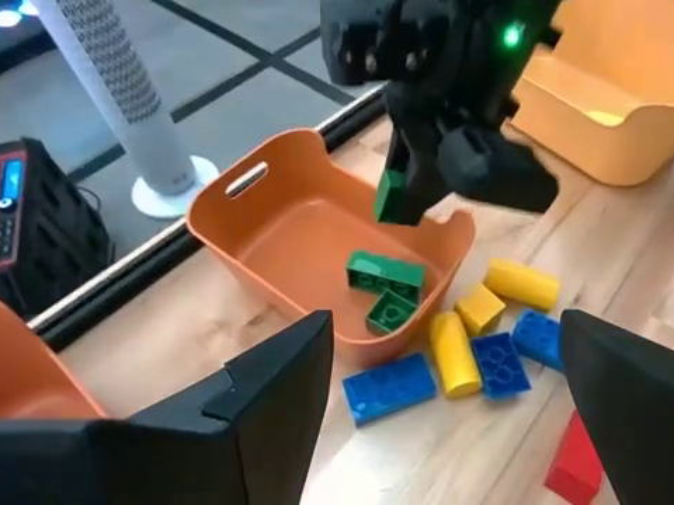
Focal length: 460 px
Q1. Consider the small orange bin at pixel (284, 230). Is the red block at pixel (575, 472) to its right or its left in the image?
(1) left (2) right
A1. 2

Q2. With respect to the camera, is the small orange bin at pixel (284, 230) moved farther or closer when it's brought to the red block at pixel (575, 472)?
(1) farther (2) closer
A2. 2

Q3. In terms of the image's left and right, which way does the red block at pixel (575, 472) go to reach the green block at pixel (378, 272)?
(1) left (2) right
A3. 1

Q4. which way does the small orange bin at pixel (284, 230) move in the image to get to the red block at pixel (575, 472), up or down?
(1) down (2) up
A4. 1

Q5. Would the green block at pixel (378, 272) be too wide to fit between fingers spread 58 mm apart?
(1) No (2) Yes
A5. 1

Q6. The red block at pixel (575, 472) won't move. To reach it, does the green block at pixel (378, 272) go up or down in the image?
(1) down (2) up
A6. 1

